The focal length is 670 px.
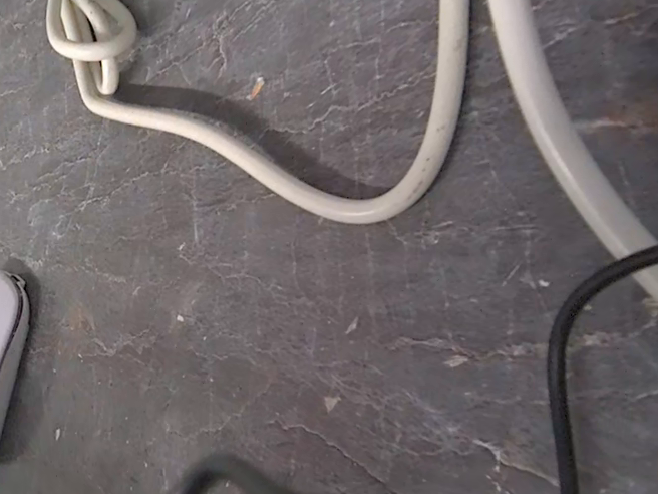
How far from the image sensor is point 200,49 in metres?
0.289

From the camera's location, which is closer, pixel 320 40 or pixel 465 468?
pixel 465 468

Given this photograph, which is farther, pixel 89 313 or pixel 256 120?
pixel 89 313

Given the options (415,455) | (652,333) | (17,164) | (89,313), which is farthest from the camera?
(17,164)

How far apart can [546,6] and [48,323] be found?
10.00 inches

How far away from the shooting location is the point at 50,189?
352mm

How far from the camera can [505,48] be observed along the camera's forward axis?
186 mm

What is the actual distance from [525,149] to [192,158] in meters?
0.128

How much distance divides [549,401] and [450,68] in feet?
0.288

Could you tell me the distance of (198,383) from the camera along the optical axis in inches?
10.62

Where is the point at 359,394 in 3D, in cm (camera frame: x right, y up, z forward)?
(0.7, -4.3, 22.9)

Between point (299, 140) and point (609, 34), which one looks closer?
point (609, 34)

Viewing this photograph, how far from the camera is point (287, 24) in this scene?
263 mm

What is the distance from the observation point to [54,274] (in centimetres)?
34.1

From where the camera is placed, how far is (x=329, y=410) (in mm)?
234

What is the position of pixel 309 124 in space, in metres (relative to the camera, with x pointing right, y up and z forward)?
(-0.009, 0.040, 0.252)

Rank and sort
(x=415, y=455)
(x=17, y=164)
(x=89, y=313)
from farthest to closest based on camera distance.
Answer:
(x=17, y=164) > (x=89, y=313) > (x=415, y=455)

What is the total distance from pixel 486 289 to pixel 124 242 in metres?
0.162

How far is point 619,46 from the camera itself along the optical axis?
20.1cm

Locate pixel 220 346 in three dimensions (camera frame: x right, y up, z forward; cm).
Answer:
(-4.2, -3.6, 26.5)

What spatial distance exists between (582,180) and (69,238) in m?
0.239

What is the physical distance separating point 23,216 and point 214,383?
18.2 centimetres

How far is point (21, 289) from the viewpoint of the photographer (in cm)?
34.6
